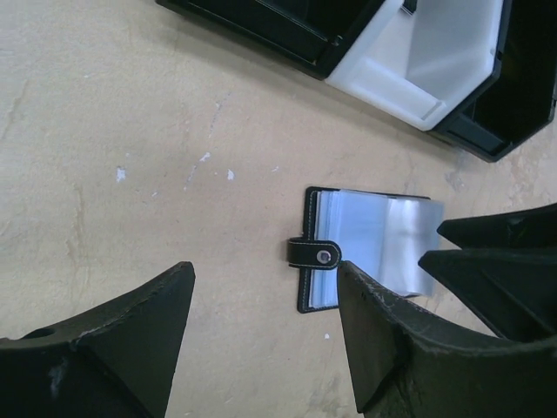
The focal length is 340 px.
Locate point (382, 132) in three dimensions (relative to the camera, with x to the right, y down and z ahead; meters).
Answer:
(0.093, -0.074, 0.315)

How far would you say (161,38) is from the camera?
209 mm

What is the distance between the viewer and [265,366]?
265mm

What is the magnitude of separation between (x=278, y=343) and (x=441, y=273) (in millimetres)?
135

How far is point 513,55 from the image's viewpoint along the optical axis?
0.357 metres

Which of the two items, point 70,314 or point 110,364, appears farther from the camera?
point 70,314

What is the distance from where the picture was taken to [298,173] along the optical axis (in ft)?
0.883

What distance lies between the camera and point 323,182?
28.3 centimetres

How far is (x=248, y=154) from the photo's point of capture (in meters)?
0.245

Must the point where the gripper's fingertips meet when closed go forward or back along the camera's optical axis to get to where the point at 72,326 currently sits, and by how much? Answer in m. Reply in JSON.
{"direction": "back", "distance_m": 0.070}

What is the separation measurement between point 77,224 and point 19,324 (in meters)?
0.060

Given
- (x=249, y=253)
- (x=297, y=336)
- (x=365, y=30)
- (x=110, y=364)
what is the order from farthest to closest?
(x=297, y=336), (x=249, y=253), (x=365, y=30), (x=110, y=364)

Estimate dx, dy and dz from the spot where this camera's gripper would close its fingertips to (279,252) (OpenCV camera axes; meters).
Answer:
(0.006, 0.007, 0.117)

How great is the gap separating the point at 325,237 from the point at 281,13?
0.530ft

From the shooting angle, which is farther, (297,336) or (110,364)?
(297,336)

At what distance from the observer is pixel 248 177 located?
24.6 cm

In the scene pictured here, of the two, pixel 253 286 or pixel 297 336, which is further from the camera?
pixel 297 336

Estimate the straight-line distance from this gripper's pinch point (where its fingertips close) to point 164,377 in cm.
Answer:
5.7

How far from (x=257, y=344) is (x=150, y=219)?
0.409ft

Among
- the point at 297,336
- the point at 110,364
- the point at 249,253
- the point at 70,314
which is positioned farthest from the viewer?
the point at 297,336

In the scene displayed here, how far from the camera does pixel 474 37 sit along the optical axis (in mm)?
270

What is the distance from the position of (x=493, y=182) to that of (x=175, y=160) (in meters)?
0.394

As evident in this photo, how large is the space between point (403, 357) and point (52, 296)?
0.194m

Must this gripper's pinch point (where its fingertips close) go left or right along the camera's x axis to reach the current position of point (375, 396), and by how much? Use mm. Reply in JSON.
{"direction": "right", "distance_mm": 33}

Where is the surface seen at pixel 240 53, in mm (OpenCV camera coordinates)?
(-30, -111, 237)

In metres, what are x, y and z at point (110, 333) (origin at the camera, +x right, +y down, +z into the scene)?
(-0.038, 0.027, 0.074)

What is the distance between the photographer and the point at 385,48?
0.305 metres
